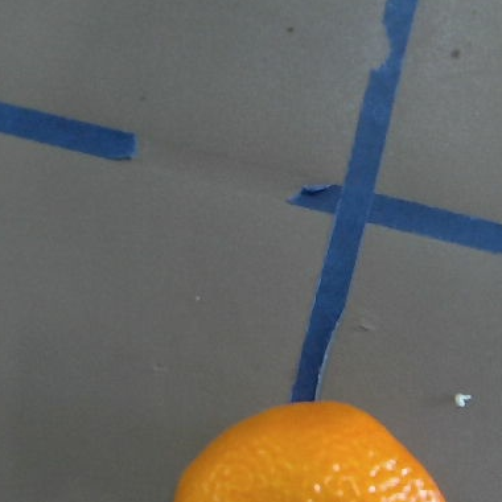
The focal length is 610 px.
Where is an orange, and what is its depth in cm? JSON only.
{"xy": [308, 484], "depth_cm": 13.6}
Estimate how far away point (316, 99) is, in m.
0.199
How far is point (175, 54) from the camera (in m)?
0.201
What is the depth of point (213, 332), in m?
0.188
